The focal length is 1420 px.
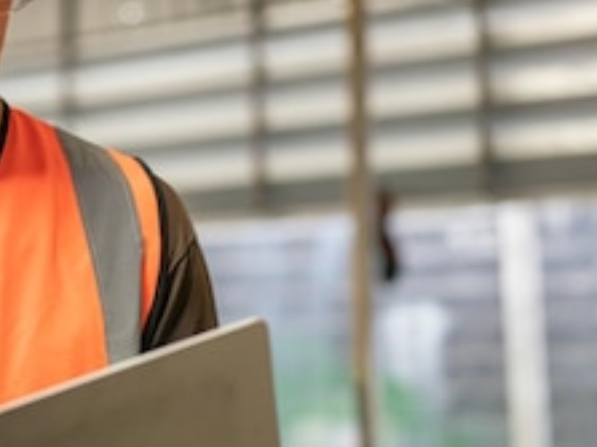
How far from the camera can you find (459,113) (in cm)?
1088

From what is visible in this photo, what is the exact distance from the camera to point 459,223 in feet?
37.6

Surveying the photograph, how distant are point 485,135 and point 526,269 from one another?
1104 mm

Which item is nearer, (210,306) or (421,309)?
(210,306)

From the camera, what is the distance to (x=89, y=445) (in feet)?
4.79

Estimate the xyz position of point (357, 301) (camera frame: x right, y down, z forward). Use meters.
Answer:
(0.36, 0.48, 9.06)

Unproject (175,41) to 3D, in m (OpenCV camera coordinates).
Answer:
(-1.02, -1.51, 11.72)

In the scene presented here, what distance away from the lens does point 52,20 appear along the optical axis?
1224cm

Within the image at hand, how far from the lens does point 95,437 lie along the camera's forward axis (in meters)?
1.46

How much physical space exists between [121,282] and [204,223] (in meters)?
9.86

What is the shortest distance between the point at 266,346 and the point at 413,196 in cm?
955

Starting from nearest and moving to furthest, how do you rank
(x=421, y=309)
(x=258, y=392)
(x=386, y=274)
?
1. (x=258, y=392)
2. (x=386, y=274)
3. (x=421, y=309)

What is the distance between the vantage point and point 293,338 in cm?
1208

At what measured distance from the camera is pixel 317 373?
11.9m

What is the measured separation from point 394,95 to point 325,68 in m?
0.59

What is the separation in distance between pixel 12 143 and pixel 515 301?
940 cm

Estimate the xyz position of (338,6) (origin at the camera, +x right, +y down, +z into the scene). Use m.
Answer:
(0.32, -1.71, 11.24)

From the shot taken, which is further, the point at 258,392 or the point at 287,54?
the point at 287,54

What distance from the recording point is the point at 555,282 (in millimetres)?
11094

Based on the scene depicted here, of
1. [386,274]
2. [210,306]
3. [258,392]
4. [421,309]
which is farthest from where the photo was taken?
[421,309]

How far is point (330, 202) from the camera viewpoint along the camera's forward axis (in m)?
11.2

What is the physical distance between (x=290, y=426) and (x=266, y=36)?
3204 mm
